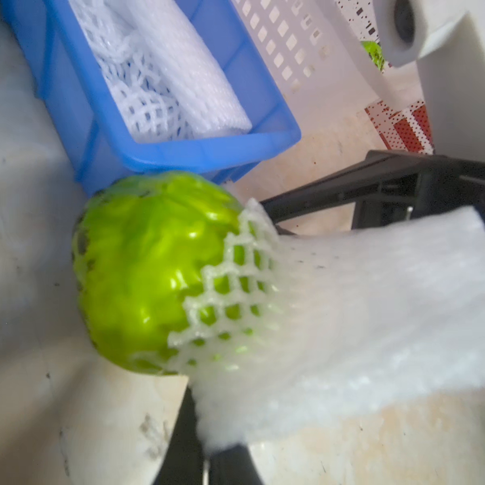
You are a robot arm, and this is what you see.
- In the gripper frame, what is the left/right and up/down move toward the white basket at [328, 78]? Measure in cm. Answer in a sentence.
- The in-plane displacement from the gripper axis to the white basket at [328, 78] amounts to 8.1 centimetres right and 9.6 centimetres up.
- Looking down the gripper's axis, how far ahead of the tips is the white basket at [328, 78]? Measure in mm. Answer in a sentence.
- To be level with the white basket at [328, 78], the gripper must still advance 142 millimetres.
